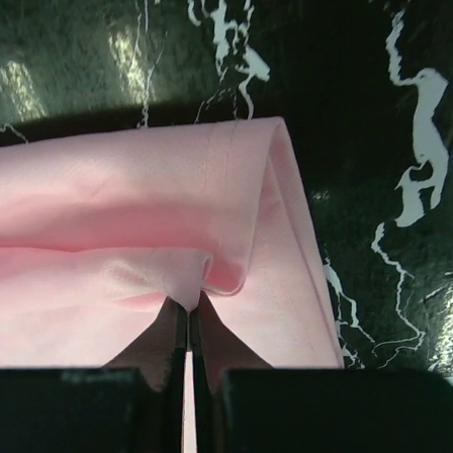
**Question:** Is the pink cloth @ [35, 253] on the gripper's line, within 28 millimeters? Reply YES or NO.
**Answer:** NO

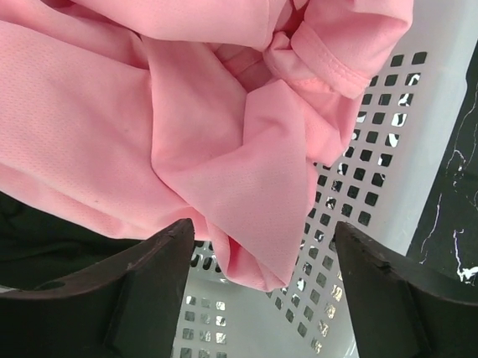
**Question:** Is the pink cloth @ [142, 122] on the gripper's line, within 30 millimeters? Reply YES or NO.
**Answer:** NO

